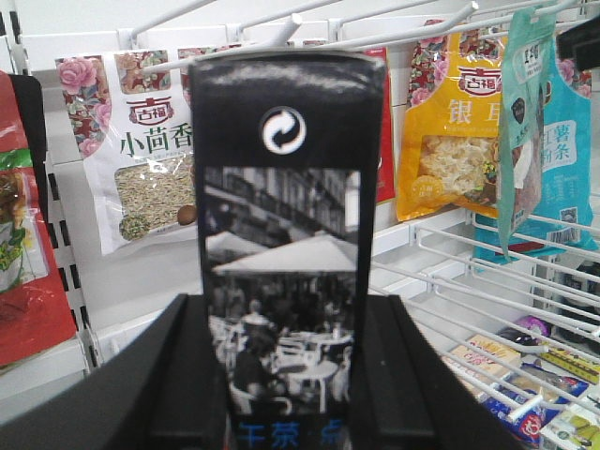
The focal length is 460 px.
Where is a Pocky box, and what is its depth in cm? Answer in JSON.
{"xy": [288, 122], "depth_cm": 7.4}
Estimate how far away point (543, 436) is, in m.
0.733
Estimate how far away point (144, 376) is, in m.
0.073
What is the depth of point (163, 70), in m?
0.422
